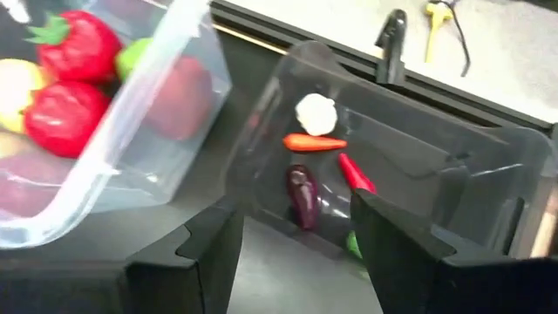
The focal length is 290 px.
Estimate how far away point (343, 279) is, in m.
0.254
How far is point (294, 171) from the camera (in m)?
0.259
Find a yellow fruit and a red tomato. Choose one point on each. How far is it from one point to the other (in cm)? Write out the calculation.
Yellow fruit: at (23, 78), depth ≈ 25.6 cm
Red tomato: at (63, 117), depth ≈ 23.5 cm
Gap across the image ≈ 6.4 cm
Depth gap = 25.6 − 23.5 = 2.1 cm
Total distance = √(gap across the image² + depth gap²) = √(6.4² + 2.1²) = 6.7 cm
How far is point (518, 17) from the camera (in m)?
1.196
